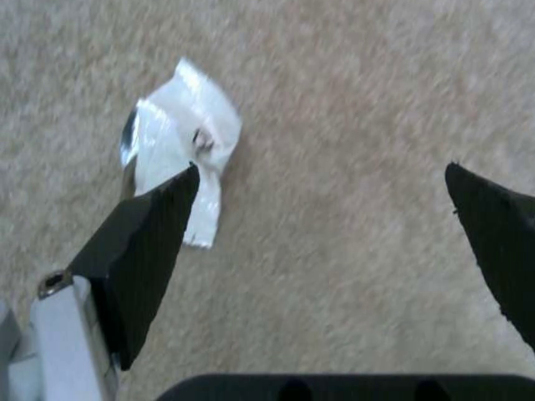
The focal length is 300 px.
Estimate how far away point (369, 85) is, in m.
0.229
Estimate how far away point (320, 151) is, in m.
0.205
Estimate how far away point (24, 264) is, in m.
0.156
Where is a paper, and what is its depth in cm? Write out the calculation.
Location: (181, 139)
Opposite edges: (121, 136), (227, 161)
Size in the image = √((227 − 121)² + (161 − 136)²) = 109 px
Actual size ≈ 5.5 cm
Depth = focal length × actual size / size in the image = 300 × 5.5 / 109 = 15.1 cm
